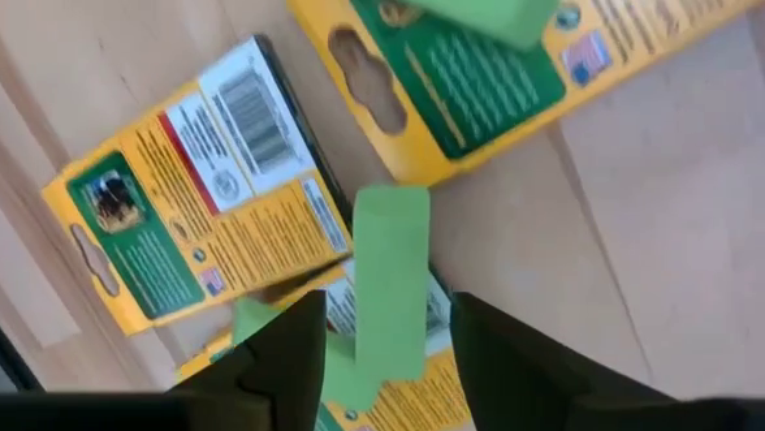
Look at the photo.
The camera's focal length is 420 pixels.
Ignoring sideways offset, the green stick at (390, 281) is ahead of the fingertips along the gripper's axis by 1 centimeter.
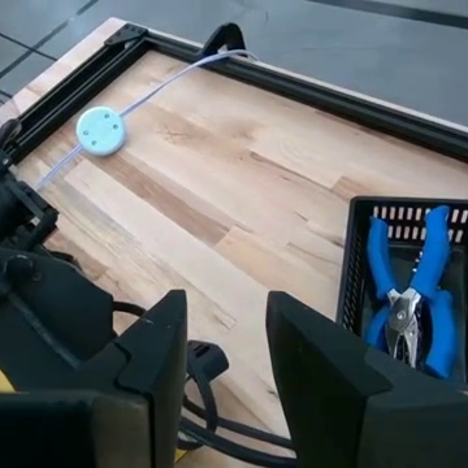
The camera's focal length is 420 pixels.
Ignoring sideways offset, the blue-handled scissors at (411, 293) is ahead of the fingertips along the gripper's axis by 20 centimeters.
